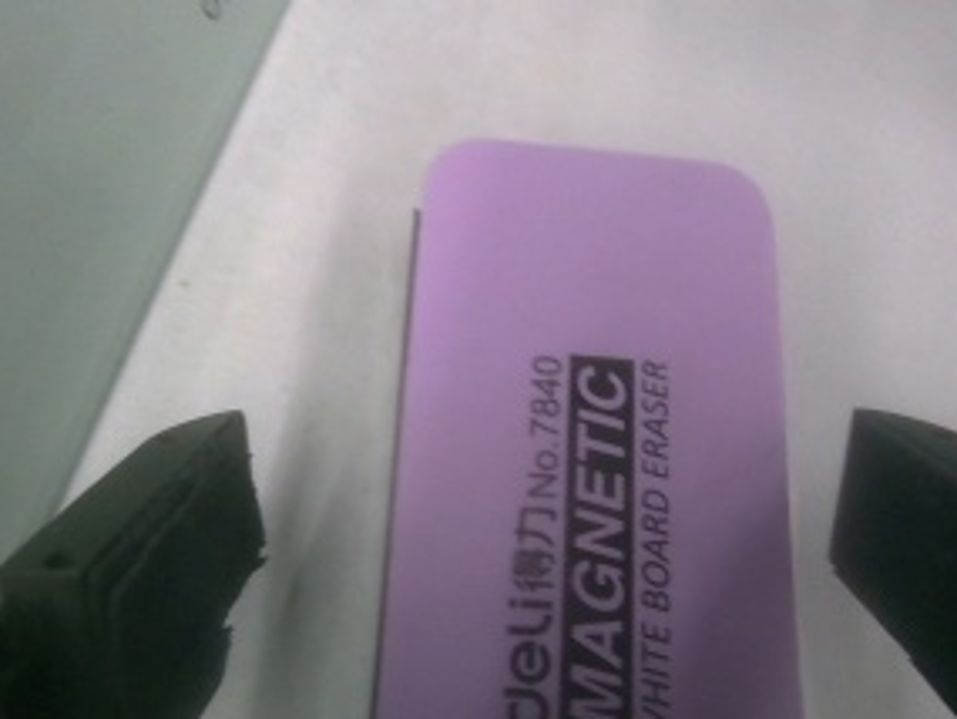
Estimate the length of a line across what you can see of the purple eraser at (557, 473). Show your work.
Real size ~ 5.0 cm
Edges: (397, 473), (784, 473)
Size in the image = 784 - 397 = 387 px
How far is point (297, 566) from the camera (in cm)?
11.2
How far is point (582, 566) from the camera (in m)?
0.088
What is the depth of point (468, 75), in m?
0.140
